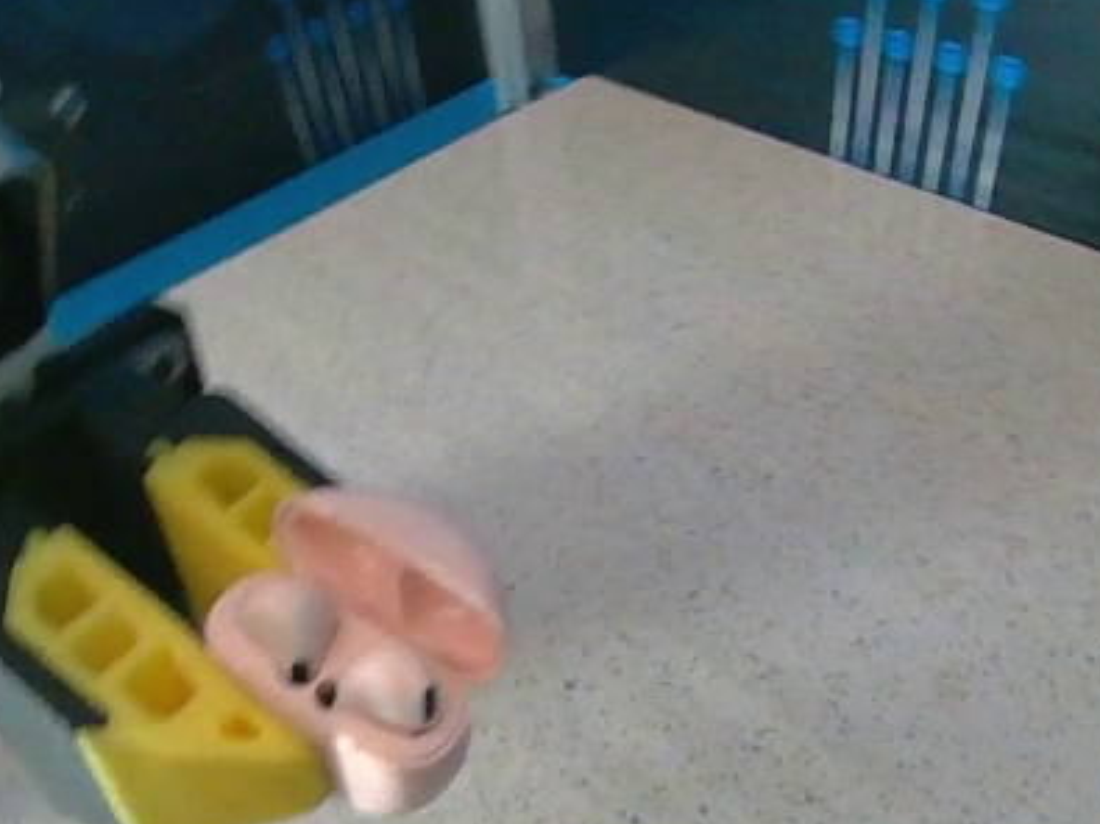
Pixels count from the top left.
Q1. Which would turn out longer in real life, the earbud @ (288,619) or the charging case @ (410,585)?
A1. the charging case

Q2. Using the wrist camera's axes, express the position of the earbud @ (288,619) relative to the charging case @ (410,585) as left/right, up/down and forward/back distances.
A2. left by 0.019 m, down by 0.005 m and back by 0.008 m

